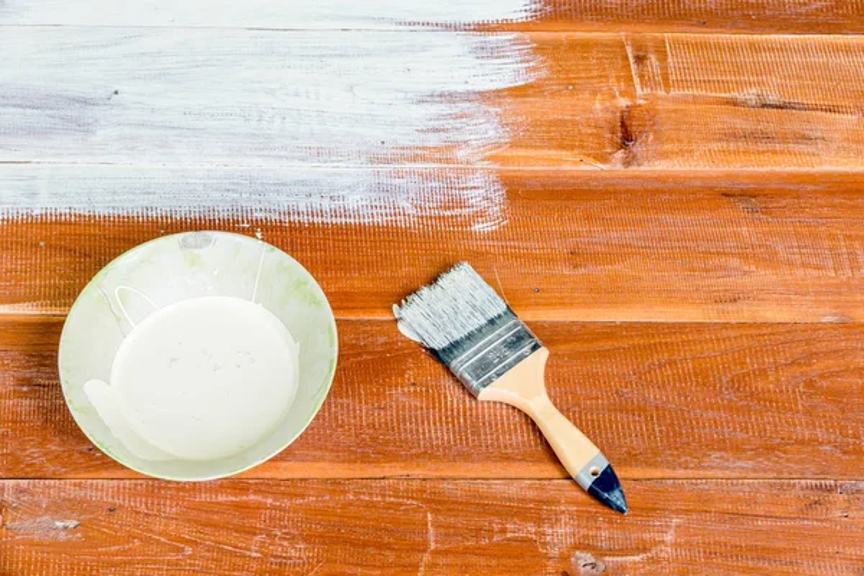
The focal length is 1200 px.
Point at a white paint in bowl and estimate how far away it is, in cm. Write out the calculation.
Position in the image: (183, 347)
Opposite edges: (65, 390), (333, 318)
Size in pixels = √((333 - 65)² + (390 - 318)²) = 278 px
Actual size ≈ 20.1 cm
Distance from the camera = focal length × actual size / size in pixels = 1200 × 20.1 / 278 = 86.8 cm
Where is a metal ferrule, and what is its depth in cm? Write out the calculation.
Position in the image: (490, 352)
Opposite edges: (452, 372), (529, 330)
Size in pixels = √((529 - 452)² + (372 - 330)²) = 88 px
Actual size ≈ 6.4 cm
Distance from the camera = focal length × actual size / size in pixels = 1200 × 6.4 / 88 = 87.3 cm
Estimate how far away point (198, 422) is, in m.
0.852
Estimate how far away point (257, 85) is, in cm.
101.3
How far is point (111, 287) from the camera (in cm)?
86.6
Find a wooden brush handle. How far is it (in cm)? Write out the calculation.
Position in the image: (543, 412)
Opposite edges: (510, 370), (598, 473)
Size in pixels = √((598 - 510)² + (473 - 370)²) = 135 px
Actual size ≈ 9.8 cm
Distance from the camera = focal length × actual size / size in pixels = 1200 × 9.8 / 135 = 87.1 cm
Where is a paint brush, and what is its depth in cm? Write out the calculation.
Position in the image: (503, 366)
Opposite edges: (428, 285), (627, 510)
Size in pixels = √((627 - 428)² + (510 - 285)²) = 300 px
Actual size ≈ 22.2 cm
Distance from the camera = focal length × actual size / size in pixels = 1200 × 22.2 / 300 = 88.8 cm
